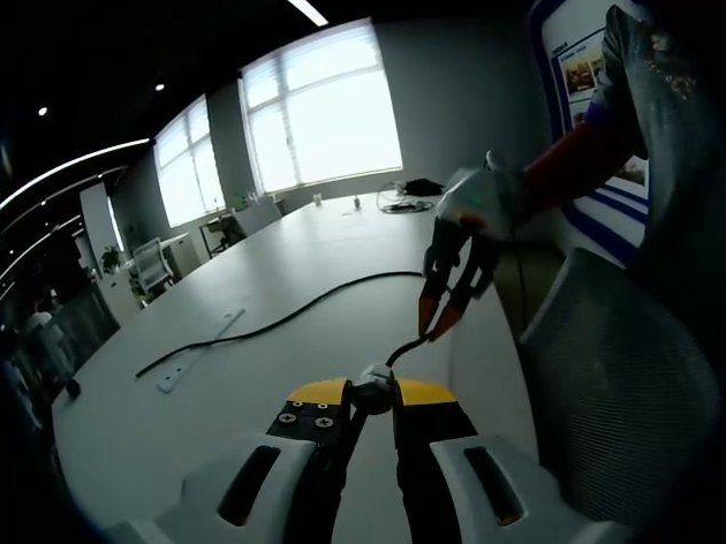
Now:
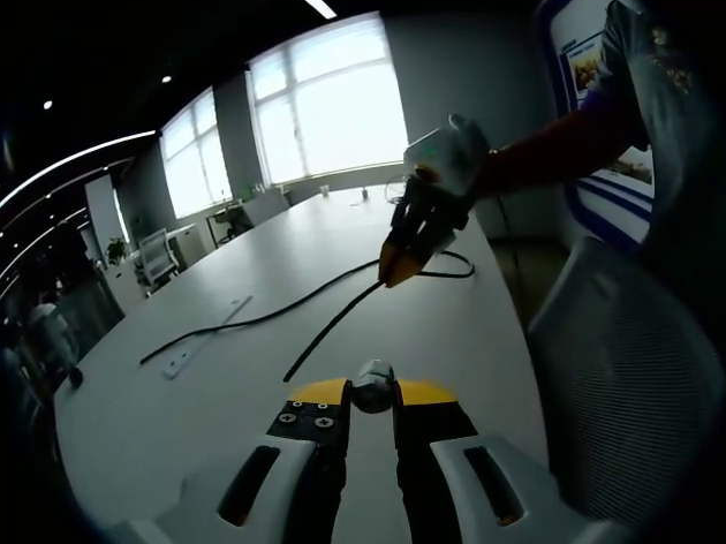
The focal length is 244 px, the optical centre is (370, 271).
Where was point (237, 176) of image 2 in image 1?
[230, 185]
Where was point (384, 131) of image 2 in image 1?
[376, 139]
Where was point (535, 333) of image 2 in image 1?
[527, 344]
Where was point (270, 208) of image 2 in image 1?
[263, 217]
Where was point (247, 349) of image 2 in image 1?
[241, 364]
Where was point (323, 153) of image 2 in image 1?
[315, 162]
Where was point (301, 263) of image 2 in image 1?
[294, 275]
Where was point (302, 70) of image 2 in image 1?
[294, 78]
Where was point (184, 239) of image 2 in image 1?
[178, 248]
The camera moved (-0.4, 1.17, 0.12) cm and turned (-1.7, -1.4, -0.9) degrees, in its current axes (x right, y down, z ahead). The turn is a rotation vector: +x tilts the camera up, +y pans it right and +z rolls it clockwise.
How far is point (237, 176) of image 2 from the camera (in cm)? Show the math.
Match in image 1: (230, 185)
Lens distortion: too large to triangulate
Estimated depth ~ 280.2 cm
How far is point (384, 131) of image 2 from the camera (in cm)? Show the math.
Match in image 1: (376, 139)
Lens distortion: too large to triangulate
Estimated depth ~ 213.5 cm
